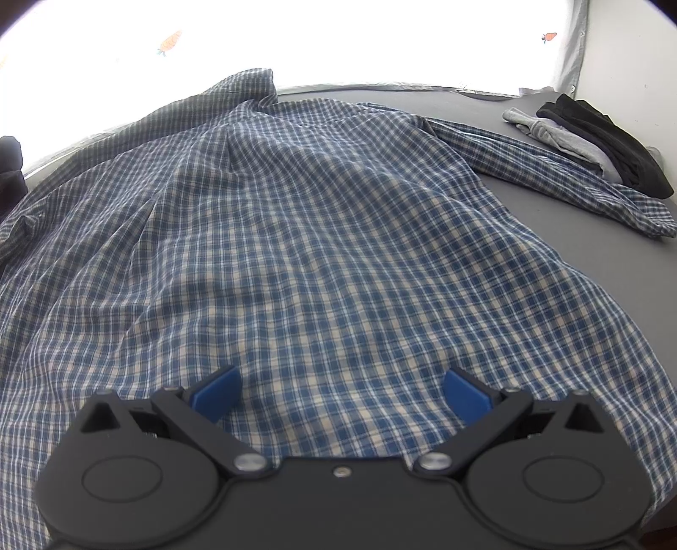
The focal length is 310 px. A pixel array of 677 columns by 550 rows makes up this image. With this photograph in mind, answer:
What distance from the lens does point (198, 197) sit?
260mm

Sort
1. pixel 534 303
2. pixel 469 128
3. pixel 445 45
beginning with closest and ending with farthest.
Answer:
pixel 534 303 < pixel 469 128 < pixel 445 45

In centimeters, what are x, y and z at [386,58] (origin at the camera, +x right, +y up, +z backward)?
(8.2, 47.6, -50.3)

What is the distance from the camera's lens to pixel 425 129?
12.09 inches

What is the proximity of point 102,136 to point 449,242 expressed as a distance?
702 millimetres

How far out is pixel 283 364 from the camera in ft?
0.515

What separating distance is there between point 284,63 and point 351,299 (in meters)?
0.535

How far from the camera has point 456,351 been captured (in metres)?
0.161

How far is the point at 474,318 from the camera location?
179 millimetres

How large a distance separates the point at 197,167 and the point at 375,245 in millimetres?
193

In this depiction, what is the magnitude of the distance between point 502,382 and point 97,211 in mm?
405

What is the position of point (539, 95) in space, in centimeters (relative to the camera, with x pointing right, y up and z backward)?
(50.9, 51.9, -58.5)

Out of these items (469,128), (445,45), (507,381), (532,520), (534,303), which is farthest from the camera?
(445,45)

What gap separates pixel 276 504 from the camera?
45mm

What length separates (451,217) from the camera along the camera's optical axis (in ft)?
0.690

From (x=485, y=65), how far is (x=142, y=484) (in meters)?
0.843

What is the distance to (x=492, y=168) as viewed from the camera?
301 millimetres

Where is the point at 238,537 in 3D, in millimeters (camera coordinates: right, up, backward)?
(-17, -39, -37)

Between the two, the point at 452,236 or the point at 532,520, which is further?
the point at 452,236

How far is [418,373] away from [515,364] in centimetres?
5.8

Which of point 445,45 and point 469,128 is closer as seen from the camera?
point 469,128

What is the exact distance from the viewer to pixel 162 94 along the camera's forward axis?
445 millimetres

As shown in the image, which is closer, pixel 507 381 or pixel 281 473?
pixel 281 473
